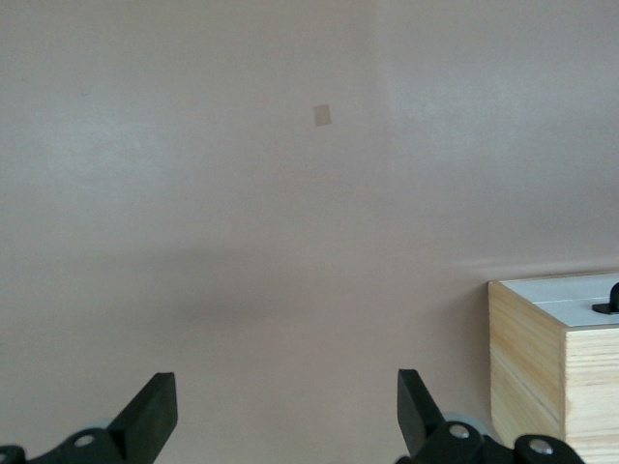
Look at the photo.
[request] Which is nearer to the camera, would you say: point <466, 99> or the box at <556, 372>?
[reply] The box at <556, 372>.
